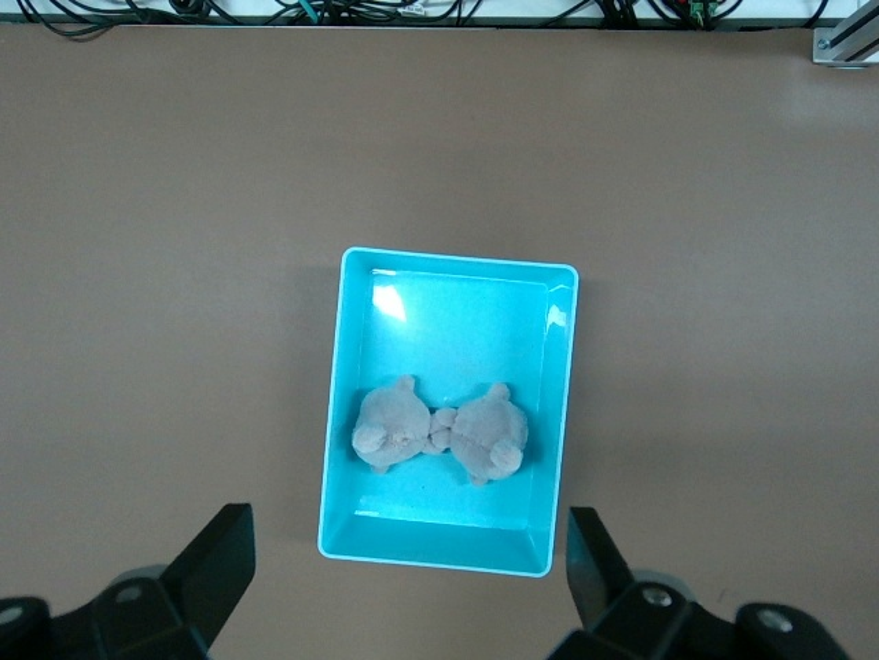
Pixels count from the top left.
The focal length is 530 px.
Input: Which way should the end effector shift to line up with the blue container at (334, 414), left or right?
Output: Left.
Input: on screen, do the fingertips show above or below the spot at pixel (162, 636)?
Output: Above.
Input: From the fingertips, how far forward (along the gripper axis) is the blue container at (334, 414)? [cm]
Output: 39 centimeters.
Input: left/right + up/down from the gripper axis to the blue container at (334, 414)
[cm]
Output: 10 centimeters left, 5 centimeters down.
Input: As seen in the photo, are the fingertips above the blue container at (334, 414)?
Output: No.
